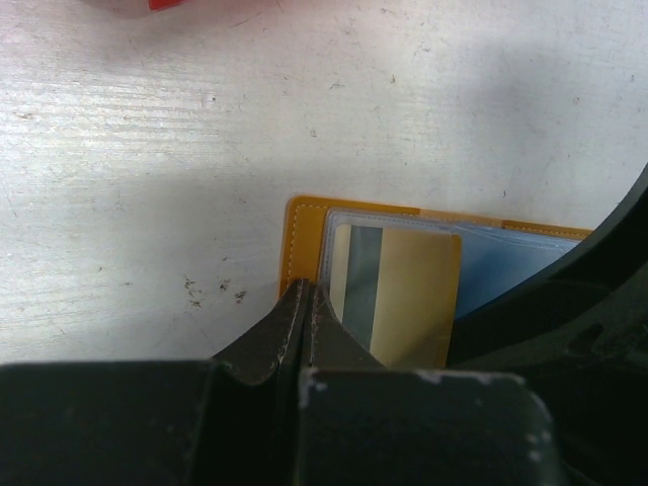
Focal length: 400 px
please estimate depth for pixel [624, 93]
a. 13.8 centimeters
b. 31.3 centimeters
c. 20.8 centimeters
c
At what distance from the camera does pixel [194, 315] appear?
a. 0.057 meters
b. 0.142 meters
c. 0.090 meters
b
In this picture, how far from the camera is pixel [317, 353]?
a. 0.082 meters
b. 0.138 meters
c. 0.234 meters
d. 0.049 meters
a
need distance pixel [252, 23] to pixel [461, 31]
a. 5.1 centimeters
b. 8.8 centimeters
b
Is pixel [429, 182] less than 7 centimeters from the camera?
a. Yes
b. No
b
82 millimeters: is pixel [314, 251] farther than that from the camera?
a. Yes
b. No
a
